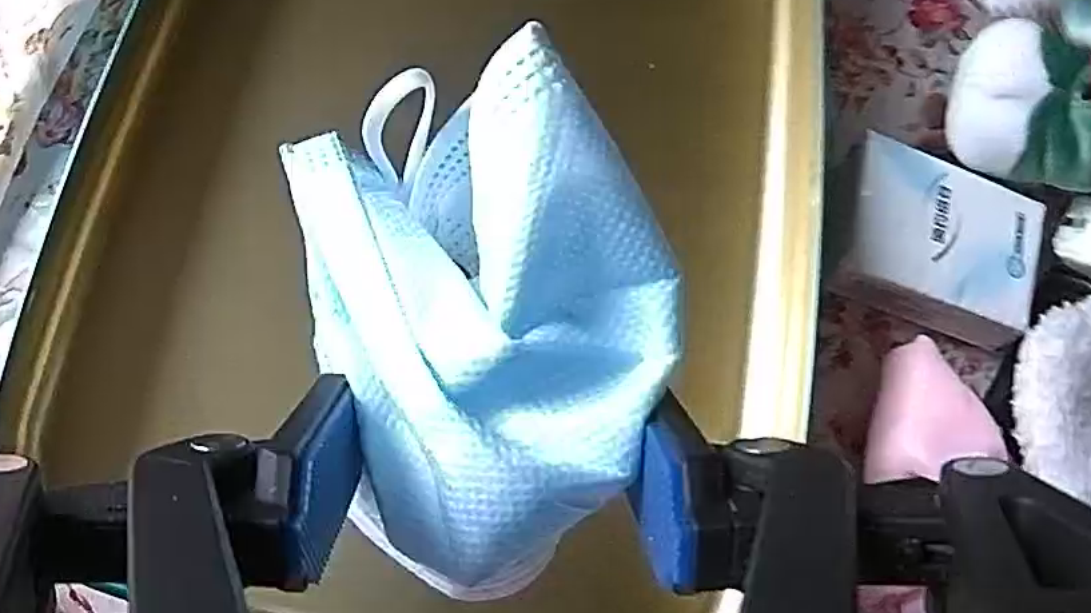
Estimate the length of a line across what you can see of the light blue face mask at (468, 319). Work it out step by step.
Actual span ≈ 5.2 cm
Edge pixels: (315, 354), (677, 273)
Span in pixels = √((677 − 315)² + (354 − 273)²) = 371 px
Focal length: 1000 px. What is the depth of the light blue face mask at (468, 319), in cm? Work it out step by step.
Depth = focal length × actual span / span in pixels = 1000 × 5.2 / 371 = 14.0 cm
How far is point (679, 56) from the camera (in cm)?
32.8
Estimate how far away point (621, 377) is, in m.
0.129
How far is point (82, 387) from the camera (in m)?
0.245
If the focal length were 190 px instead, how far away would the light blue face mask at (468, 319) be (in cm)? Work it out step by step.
Depth = focal length × actual span / span in pixels = 190 × 5.2 / 371 = 2.7 cm
